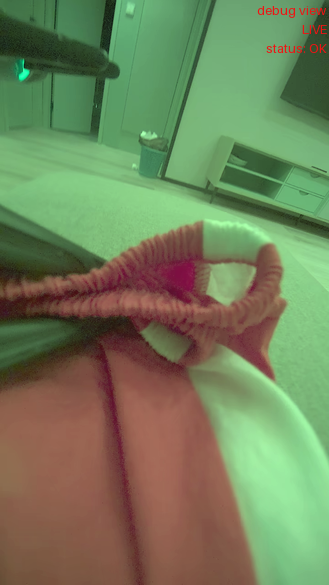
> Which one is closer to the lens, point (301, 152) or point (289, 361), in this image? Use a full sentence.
Point (301, 152) and point (289, 361) differ in depth, and the closer of them is point (289, 361).
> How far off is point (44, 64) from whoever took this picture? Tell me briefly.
The photo places point (44, 64) at a depth of 17.4 cm.
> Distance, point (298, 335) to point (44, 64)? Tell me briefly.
Point (298, 335) and point (44, 64) sit about 30.2 cm from each other.
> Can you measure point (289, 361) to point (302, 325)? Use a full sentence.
A string stretched from point (289, 361) to point (302, 325) would measure 6.4 cm.
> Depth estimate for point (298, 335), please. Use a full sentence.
The estimated depth of point (298, 335) from the camera is 17.9 cm.
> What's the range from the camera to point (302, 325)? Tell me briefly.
The distance from the camera to point (302, 325) is 19.4 cm.
